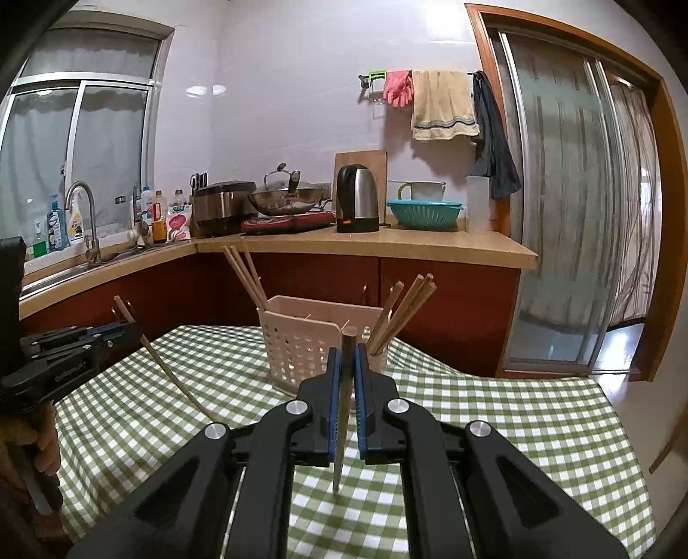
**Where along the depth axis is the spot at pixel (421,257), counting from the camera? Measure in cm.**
62.5 centimetres

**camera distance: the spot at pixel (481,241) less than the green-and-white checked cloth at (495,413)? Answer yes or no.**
no

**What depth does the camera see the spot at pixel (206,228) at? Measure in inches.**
40.0 inches

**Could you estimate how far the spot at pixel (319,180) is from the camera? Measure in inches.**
49.5 inches

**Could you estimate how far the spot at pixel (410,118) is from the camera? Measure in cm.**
100.6 centimetres

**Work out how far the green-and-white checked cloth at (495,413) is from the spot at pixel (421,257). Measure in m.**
0.406 metres

